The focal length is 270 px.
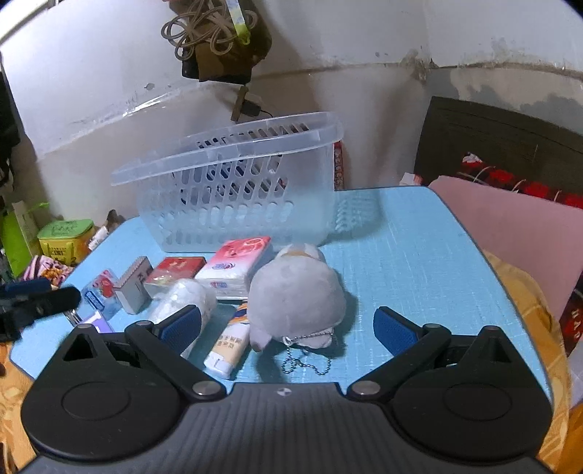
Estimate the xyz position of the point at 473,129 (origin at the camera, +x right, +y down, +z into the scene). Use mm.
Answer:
(668, -419, 755)

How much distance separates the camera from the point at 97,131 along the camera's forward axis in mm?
788

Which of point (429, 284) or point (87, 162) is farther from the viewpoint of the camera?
point (87, 162)

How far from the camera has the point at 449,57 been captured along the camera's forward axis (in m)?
0.78

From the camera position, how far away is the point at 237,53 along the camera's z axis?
612 mm

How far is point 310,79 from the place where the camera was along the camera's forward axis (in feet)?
2.91

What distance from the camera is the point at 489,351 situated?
0.07m

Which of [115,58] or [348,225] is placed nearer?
[348,225]

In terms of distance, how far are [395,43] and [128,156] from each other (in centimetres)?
117.9

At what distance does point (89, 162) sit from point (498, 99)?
1.56 m

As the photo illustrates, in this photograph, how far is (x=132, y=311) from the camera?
24.1 cm

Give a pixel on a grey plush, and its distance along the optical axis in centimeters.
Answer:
[297,295], 16.8 centimeters

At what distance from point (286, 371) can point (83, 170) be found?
114.7 cm

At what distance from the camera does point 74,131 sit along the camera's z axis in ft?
2.48

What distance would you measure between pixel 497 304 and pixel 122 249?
49.1 centimetres

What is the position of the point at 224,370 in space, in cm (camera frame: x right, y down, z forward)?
(-4.4, 8.5, 16.7)

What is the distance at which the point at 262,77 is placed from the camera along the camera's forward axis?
853 millimetres

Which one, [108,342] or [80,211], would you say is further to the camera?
[80,211]
